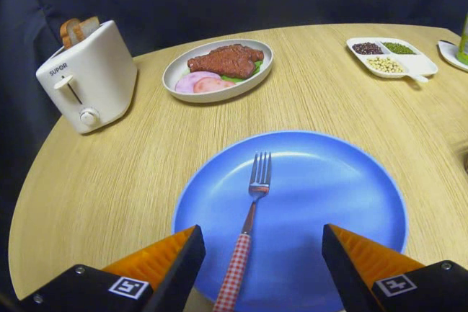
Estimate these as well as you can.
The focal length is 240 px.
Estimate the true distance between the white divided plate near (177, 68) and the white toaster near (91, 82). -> Straight line: 16.6cm.
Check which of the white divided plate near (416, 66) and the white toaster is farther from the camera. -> The white divided plate is further away.
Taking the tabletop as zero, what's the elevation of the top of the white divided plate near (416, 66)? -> It reaches 1.8cm.
